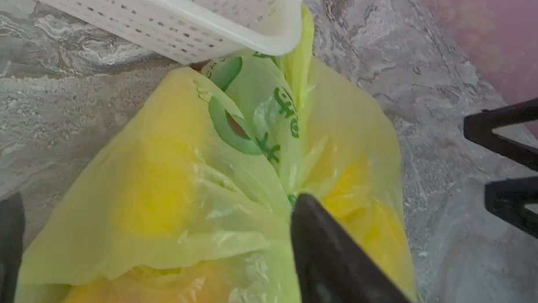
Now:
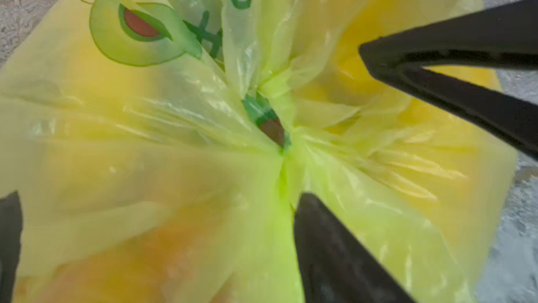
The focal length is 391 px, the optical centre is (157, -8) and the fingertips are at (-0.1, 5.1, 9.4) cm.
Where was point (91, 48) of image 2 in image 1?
[212, 130]
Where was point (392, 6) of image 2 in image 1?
[362, 167]
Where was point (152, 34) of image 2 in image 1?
[243, 134]
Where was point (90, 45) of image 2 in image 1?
[211, 128]
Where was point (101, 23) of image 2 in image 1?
[215, 116]
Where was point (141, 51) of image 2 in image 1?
[239, 143]
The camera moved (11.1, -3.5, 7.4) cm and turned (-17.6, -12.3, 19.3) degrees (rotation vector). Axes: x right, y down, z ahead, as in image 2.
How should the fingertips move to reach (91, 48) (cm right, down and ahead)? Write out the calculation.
In image 1: (212, 130)
Lens distortion: small
With the camera's turn undone = (212, 130) rotated by (17.6, 12.3, -19.3) degrees = (320, -29)
Shift in x = 320 − 91 = 229 px
Pixels from centre = 320 − 157 = 163 px
Depth = (focal length × move right − pixels from centre × move ahead) ÷ shift = (391 × 11.1 − 163 × 7.4) ÷ 229 = (4340.1 − 1206.2) ÷ 229 = 3133.9 ÷ 229 = 13.7 cm
Right of the camera ≈ -2.3 cm
Down from the camera ≈ 1.8 cm
From the fingertips = (right, down, depth) − fingertips = (-2.3, 1.8, 13.7) − (-0.1, 5.1, 9.4) = (-2.2, -3.3, 4.3) cm
Would the fingertips close on that exact spot? no
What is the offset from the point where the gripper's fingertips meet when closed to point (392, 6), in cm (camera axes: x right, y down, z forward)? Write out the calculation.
In image 1: (362, 167)
Lens distortion: small
With the camera's turn undone = (362, 167) rotated by (17.6, 12.3, -19.3) degrees = (499, -42)
Shift in x = 499 − 392 = 107 px
Pixels from centre = 499 − 157 = 342 px
Depth = (focal length × move right − pixels from centre × move ahead) ÷ shift = (391 × 11.1 − 342 × 7.4) ÷ 107 = (4340.1 − 2530.8) ÷ 107 = 1809.3 ÷ 107 = 16.9 cm
Right of the camera = (x − centre x) × depth ÷ focal length = (392 − 157) × 16.9 ÷ 391 = 10.2 cm
Down from the camera = (y − centre y) × depth ÷ focal length = (6 − (-8)) × 16.9 ÷ 391 = 0.6 cm
From the fingertips = (right, down, depth) − fingertips = (10.2, 0.6, 16.9) − (-0.1, 5.1, 9.4) = (10.3, -4.5, 7.5) cm
Would the fingertips close on that exact spot? no
